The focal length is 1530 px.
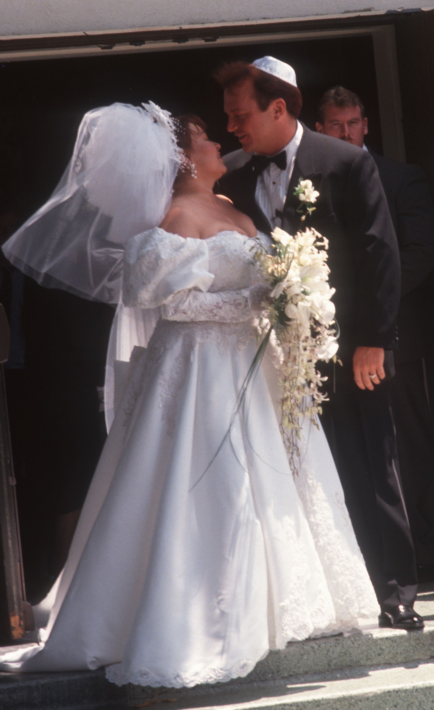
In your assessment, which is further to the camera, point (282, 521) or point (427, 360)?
point (427, 360)

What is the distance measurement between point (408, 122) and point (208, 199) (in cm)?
215

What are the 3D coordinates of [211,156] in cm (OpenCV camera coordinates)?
(-2, -82, 634)

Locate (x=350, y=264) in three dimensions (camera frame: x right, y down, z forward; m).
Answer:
(0.55, -0.38, 6.39)

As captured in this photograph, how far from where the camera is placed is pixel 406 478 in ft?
25.0

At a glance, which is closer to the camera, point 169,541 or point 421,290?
point 169,541

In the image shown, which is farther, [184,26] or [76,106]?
[76,106]

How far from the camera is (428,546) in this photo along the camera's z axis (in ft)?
25.0

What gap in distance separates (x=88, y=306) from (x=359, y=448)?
291 cm

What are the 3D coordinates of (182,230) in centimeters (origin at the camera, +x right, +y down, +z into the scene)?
(-13, -48, 587)

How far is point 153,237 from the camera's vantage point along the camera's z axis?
18.8 feet

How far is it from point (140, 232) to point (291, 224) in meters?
0.65

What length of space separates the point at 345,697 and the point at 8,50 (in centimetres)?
304

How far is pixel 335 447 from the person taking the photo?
681cm

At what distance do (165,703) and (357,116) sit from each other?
3.56 metres

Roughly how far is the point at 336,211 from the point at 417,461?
1.71 m

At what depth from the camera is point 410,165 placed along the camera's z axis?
7.52 metres

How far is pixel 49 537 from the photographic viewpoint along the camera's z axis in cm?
873

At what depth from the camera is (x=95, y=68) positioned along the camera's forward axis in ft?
31.3

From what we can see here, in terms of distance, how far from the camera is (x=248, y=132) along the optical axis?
6.78 metres

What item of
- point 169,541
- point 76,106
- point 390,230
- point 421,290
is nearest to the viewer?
point 169,541

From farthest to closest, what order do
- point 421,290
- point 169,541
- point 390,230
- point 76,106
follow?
point 76,106 → point 421,290 → point 390,230 → point 169,541

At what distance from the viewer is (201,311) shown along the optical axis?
572 centimetres
